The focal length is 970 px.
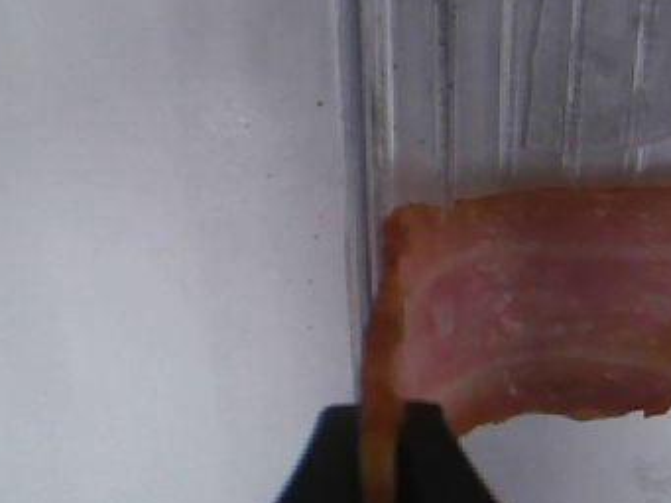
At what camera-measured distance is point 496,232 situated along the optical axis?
0.17m

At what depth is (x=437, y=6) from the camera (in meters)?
0.15

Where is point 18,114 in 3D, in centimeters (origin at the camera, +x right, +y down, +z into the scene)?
(-5.2, -2.2, 16.1)

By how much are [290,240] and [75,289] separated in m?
0.04

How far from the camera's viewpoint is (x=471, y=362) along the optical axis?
0.567 ft

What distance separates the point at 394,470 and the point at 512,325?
7.8cm

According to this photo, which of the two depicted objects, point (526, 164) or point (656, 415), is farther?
point (656, 415)

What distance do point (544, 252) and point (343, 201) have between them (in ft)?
0.12

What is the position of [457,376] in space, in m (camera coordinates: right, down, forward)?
(0.022, 0.022, 0.172)

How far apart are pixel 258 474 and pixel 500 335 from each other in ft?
0.19

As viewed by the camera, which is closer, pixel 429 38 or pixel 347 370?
pixel 429 38

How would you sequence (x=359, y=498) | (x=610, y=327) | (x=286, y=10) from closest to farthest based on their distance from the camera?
(x=359, y=498) < (x=286, y=10) < (x=610, y=327)

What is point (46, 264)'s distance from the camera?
17.4 cm

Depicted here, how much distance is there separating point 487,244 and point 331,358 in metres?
0.04

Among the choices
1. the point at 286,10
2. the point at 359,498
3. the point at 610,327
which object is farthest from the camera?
the point at 610,327

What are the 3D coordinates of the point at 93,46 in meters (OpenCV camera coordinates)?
(-0.038, -0.033, 0.156)

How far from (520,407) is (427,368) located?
0.091ft

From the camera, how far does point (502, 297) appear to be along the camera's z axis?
0.560 feet

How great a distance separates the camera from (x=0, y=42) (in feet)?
0.51

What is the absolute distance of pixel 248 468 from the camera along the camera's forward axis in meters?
0.20

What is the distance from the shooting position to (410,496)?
3.71 inches

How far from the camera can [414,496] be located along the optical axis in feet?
0.31
